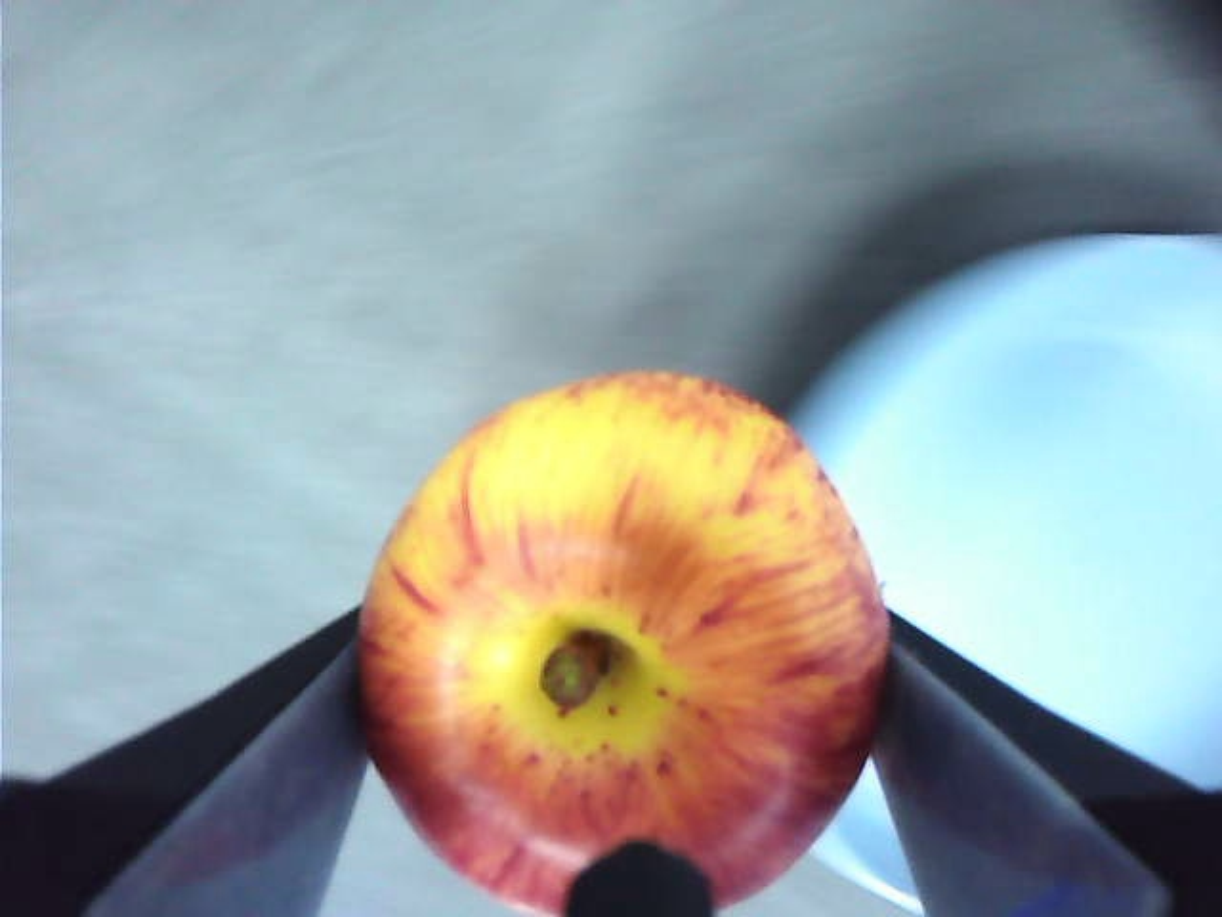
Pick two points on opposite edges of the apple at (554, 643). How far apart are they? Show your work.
Actual size ≈ 6.6 cm
Edge pixels: (359, 652), (887, 628)
Apparent size = √((887 − 359)² + (652 − 628)²) = 529 px
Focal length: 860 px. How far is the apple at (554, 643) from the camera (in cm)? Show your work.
Depth = focal length × actual size / apparent size = 860 × 6.6 / 529 = 10.7 cm
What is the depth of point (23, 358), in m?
0.198
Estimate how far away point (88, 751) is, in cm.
21.8
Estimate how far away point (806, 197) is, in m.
0.221
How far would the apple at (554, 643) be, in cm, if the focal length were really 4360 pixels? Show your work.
Depth = focal length × actual size / apparent size = 4360 × 6.6 / 529 = 54.4 cm
